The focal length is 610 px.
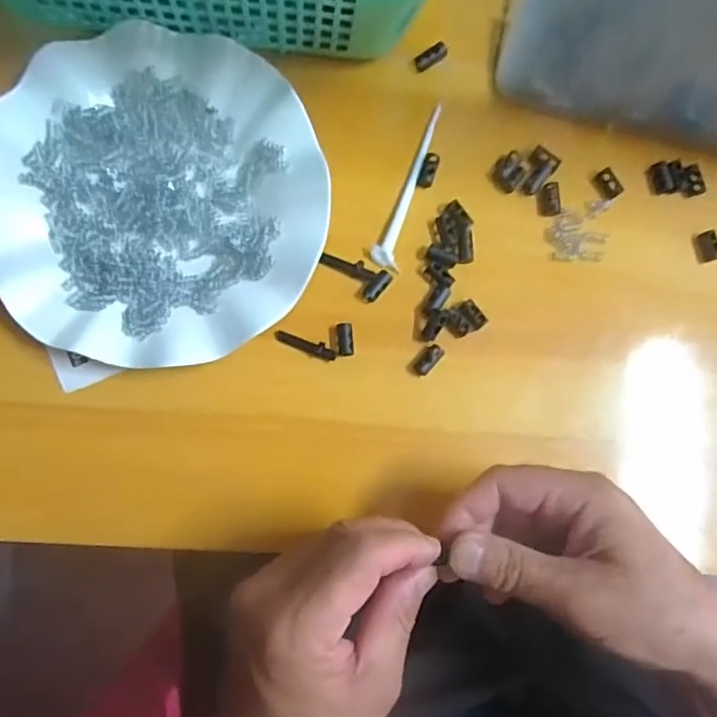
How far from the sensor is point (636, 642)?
0.801 feet

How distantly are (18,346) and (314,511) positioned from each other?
0.610ft

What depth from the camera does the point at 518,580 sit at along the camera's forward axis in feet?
0.863

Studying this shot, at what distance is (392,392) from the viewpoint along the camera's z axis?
353 millimetres

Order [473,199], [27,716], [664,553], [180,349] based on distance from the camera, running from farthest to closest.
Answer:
[27,716] → [473,199] → [180,349] → [664,553]

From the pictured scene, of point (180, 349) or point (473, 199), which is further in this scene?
point (473, 199)

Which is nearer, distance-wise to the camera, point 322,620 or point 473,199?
point 322,620

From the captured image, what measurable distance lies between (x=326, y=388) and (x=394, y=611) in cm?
13.7

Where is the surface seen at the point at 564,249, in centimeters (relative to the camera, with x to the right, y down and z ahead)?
(12.4, -6.3, 38.1)

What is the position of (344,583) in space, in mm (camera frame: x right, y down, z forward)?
(-6, 90, 235)

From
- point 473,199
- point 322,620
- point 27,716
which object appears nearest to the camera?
point 322,620

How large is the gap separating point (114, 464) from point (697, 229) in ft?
1.227

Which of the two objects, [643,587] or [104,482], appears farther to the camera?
[104,482]

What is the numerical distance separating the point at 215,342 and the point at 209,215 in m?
0.076

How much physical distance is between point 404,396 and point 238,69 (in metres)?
0.204

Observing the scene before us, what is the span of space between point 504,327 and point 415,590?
16.9 cm

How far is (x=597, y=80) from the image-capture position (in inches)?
15.40

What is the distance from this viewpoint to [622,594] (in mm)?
248

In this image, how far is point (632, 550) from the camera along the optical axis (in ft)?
0.843

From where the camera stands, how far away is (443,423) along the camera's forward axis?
0.348 meters

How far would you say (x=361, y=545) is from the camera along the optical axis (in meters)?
0.243

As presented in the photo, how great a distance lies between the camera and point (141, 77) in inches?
14.06

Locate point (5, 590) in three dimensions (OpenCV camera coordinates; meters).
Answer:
(-0.461, 0.305, 0.764)
